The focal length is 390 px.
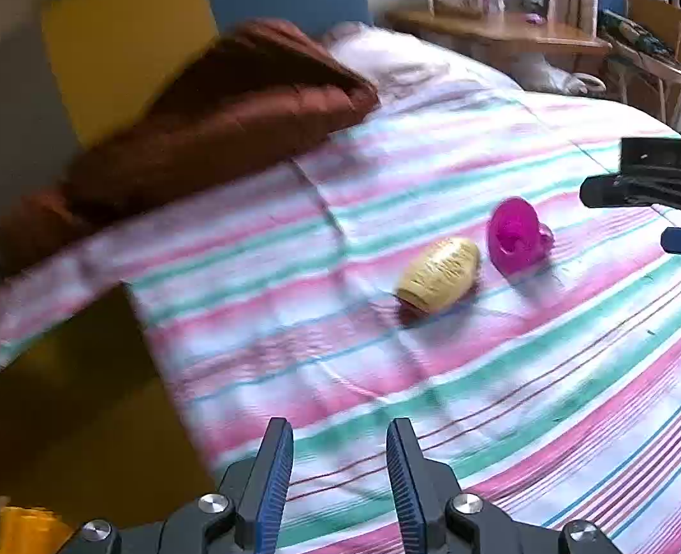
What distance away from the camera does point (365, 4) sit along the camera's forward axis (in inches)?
31.58

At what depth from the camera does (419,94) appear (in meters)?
0.518

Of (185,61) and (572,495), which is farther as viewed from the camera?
(185,61)

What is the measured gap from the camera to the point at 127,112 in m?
0.731

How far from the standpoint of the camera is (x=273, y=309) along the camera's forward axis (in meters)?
0.273

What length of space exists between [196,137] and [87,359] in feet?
0.789

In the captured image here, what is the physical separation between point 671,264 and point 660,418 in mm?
166

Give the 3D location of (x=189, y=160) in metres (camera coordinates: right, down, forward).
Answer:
(-0.152, -0.122, 0.368)

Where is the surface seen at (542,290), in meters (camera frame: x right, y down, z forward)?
(0.149, 0.006, 0.263)

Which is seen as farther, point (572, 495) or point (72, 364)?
point (72, 364)

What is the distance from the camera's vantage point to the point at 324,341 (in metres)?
0.249

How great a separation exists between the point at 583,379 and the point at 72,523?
1.121 feet

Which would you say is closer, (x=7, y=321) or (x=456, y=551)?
(x=456, y=551)

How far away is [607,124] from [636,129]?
56 millimetres

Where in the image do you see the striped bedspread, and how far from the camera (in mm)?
(539, 390), 208 mm

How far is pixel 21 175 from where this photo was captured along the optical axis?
2.235ft

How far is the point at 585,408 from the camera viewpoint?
0.193 m

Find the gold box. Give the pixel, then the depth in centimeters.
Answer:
[48, 390], 23.0 centimeters

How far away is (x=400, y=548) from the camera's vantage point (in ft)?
0.507
